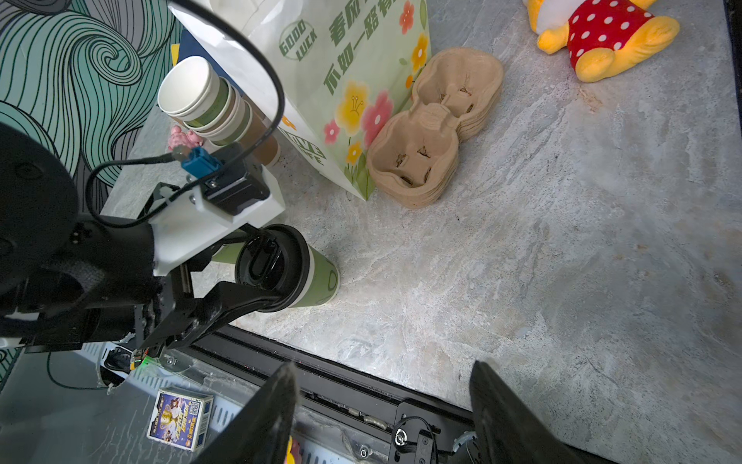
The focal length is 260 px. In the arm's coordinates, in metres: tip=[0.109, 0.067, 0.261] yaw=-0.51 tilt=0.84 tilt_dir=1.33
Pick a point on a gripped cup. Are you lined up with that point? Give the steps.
Gripped cup: at (317, 280)
Where the gripper would land if lowered vertically: (437, 340)
Gap right in the picture ≈ -0.129 m
Gap up in the picture ≈ 0.065 m
Picture right, in the arm's axes = (cos(yaw), sin(yaw)) = (cos(-0.51), sin(-0.51)) = (0.873, -0.488)
Picture up, in the arm's axes = (-sin(yaw), cos(yaw)) = (0.488, 0.873)
Move = gap right * picture right + gap up * picture up = -0.129 * (0.873, -0.488) + 0.065 * (0.488, 0.873) = (-0.081, 0.120) m
New position = tip + move = (0.109, 0.067) + (-0.081, 0.120) = (0.028, 0.187) m
Distance to move = sqrt((-0.081)^2 + 0.120^2) = 0.145 m
Lined up (within 0.02 m)? 0.145 >= 0.02, so no
